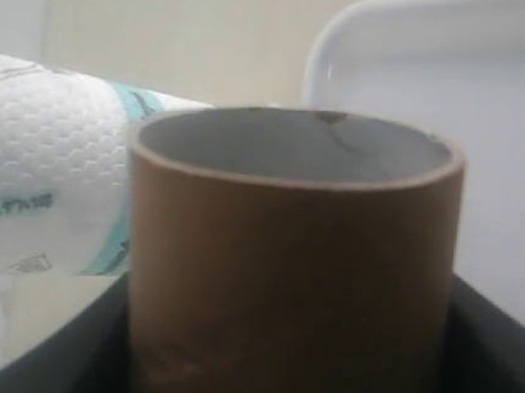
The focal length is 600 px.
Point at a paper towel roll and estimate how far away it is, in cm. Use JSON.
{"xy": [8, 155], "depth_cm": 19.1}
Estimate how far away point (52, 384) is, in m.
0.078
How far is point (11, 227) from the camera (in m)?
0.198
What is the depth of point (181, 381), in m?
0.074
